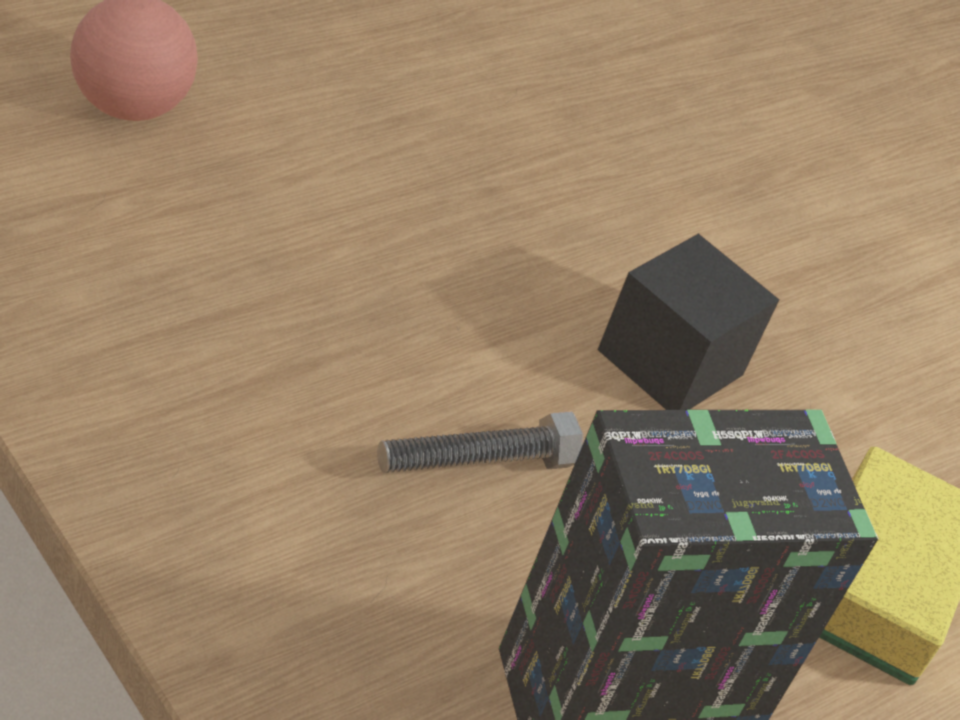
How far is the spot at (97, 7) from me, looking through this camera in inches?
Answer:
39.5 inches
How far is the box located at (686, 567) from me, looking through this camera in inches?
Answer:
28.0 inches
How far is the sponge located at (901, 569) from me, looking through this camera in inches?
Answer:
35.1 inches
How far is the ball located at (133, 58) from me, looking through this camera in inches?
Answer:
38.9 inches
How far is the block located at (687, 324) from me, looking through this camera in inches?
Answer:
37.2 inches
